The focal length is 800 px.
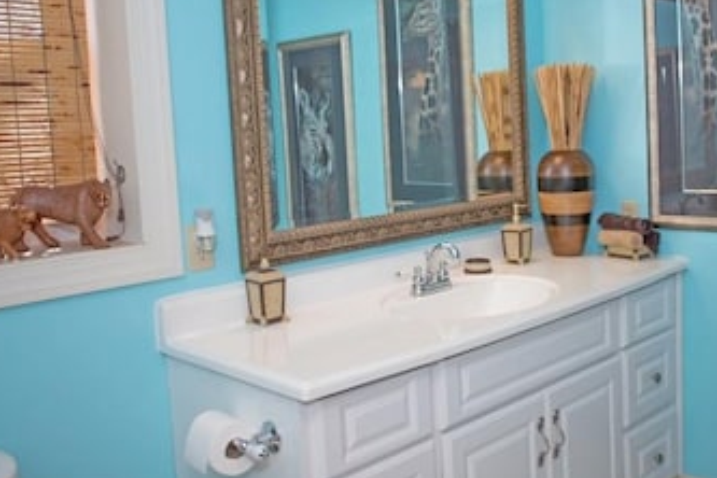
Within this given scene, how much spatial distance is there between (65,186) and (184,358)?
0.46m

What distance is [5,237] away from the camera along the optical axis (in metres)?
1.74

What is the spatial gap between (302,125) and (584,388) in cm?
103

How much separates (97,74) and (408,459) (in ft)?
3.72

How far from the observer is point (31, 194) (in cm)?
180

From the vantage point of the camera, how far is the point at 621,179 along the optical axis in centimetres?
260

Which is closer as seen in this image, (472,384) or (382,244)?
(472,384)

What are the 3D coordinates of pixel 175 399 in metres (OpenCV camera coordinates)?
(-0.41, 0.37, 1.91)

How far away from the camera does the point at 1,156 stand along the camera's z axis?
1839 millimetres

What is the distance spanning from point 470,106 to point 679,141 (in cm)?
67

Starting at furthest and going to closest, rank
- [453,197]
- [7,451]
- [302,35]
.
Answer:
[453,197] > [302,35] > [7,451]

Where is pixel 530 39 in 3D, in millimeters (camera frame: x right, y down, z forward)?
(600, -693, 2696)

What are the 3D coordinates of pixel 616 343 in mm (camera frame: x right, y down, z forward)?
(743, 301, 2227)

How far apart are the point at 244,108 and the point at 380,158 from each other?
18.4 inches

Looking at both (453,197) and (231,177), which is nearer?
(231,177)

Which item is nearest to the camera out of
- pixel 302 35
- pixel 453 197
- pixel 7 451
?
pixel 7 451

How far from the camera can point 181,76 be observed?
1894mm

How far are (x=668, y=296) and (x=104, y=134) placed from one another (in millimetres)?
1691

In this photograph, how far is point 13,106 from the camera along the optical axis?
6.04 feet

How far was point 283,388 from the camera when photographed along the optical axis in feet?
5.02

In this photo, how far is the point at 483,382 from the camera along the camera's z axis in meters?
1.83

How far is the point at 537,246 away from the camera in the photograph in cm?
275
